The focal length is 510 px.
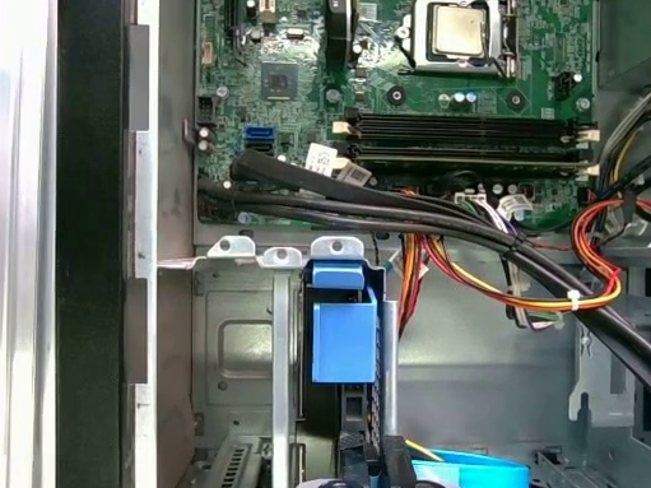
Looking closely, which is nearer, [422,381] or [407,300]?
[407,300]

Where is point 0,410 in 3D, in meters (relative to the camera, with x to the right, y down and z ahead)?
(-0.204, 0.105, 0.318)

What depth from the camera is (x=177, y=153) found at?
0.268 meters

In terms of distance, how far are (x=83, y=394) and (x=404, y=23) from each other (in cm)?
27.1

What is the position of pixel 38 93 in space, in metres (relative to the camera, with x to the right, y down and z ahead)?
(-0.179, -0.094, 0.320)

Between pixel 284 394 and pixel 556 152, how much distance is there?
230mm

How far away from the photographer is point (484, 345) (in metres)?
0.326

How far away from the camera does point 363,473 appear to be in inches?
5.76

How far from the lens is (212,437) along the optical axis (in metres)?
0.313

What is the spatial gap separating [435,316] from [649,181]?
0.165 metres

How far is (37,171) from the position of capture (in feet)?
1.048

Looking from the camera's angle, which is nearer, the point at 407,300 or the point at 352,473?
the point at 352,473

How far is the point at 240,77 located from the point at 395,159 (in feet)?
0.354

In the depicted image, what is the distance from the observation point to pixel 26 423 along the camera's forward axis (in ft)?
1.044

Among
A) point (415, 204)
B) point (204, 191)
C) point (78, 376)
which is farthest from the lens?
point (204, 191)

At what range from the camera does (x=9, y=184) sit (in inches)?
12.55

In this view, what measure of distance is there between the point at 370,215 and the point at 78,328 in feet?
0.444

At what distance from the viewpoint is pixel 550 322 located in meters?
0.288

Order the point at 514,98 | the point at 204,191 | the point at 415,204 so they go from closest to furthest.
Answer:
the point at 415,204 → the point at 204,191 → the point at 514,98

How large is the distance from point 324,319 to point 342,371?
0.059ft

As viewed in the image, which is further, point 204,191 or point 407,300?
point 204,191

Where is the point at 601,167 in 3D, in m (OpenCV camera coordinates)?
(0.172, -0.047, 0.306)

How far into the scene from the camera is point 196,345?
0.315 metres
